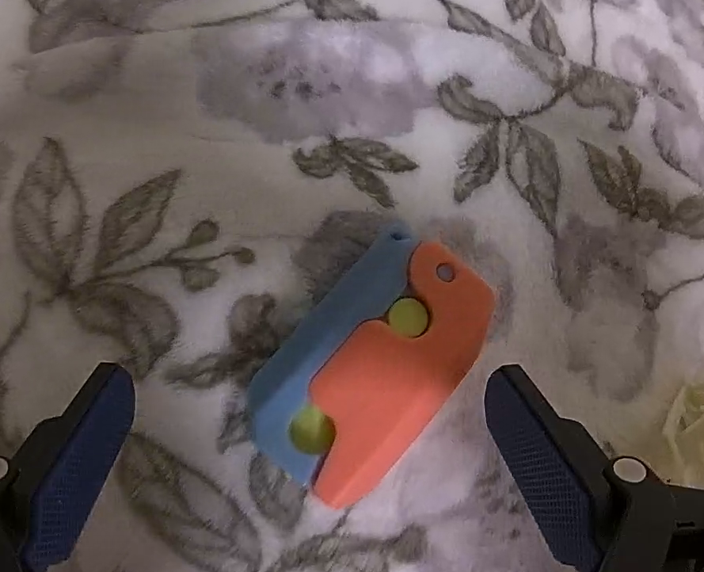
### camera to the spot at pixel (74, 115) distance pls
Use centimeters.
Roughly 13.0cm

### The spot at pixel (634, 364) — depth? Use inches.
Roughly 6.1in

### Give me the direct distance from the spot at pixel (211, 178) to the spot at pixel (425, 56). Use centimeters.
Roughly 8.5cm

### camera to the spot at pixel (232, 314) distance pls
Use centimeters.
Roughly 13.3cm

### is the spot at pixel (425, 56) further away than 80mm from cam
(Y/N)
Y

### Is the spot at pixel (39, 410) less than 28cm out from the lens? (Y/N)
Y

